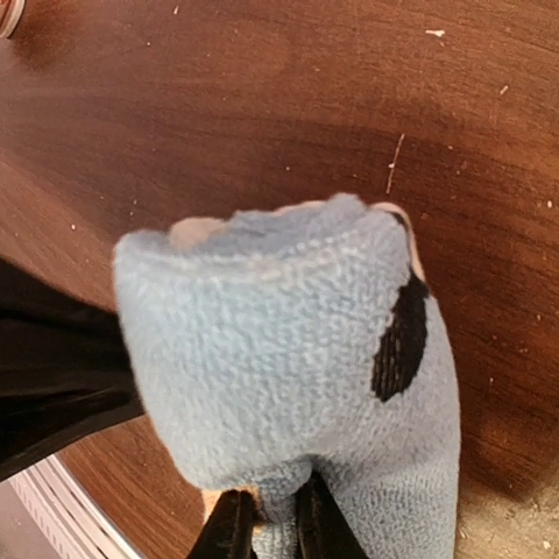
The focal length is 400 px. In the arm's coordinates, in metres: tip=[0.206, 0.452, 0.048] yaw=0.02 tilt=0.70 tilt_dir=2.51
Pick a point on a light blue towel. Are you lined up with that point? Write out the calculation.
Light blue towel: pixel (285, 337)
Where the gripper would land if lowered straight down: (334, 442)
Gap right in the picture: about 0.015 m (measured parallel to the ground, though from here the point appears left of the landing spot)
Gap up in the picture: about 0.044 m
Picture right, in the arm's axes = (cos(yaw), sin(yaw)) = (cos(0.02), sin(0.02)) = (1.000, 0.020)
Picture up, in the arm's axes = (-sin(yaw), cos(yaw)) = (-0.020, 1.000)
Move = gap right * picture right + gap up * picture up = 0.015 * (1.000, 0.020) + 0.044 * (-0.020, 1.000) = (0.014, 0.044) m
Goal = tip + move = (0.206, 0.452) + (0.014, 0.044) = (0.220, 0.496) m
Distance to move = sqrt(0.014^2 + 0.044^2) = 0.046 m
Lined up (within 0.02 m)? 0.046 >= 0.02, so no
